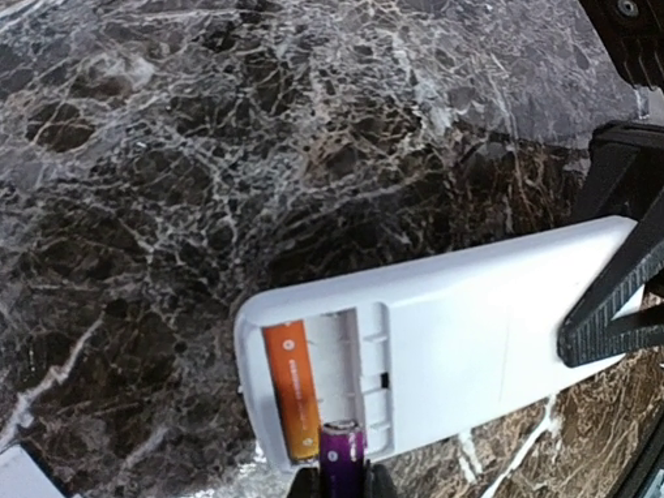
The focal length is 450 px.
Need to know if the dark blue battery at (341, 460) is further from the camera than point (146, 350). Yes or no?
No.
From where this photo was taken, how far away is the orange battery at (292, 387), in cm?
~10.1 cm.
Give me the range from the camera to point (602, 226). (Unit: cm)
~12.1 cm.
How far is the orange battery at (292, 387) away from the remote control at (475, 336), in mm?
~48 mm.
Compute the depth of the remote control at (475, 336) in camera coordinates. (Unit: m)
~0.109 m.
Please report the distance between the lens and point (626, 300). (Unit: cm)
~11.3 cm.
